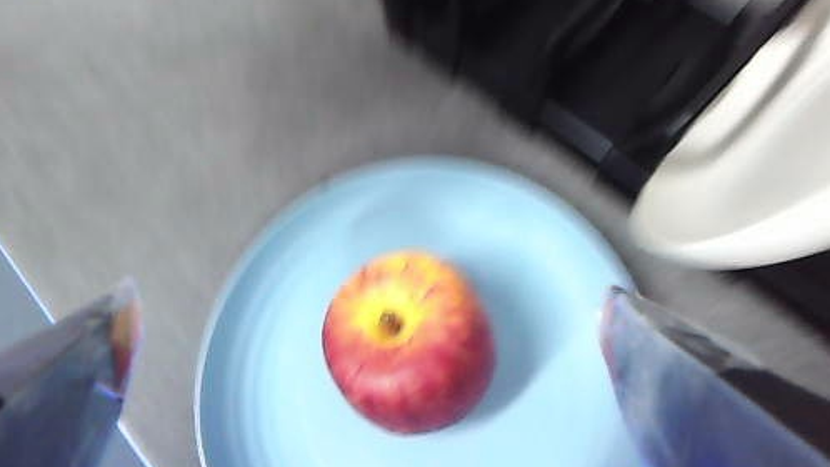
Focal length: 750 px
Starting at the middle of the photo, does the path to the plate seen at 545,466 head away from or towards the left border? Away from.
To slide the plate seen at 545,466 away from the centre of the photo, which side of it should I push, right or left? Left.
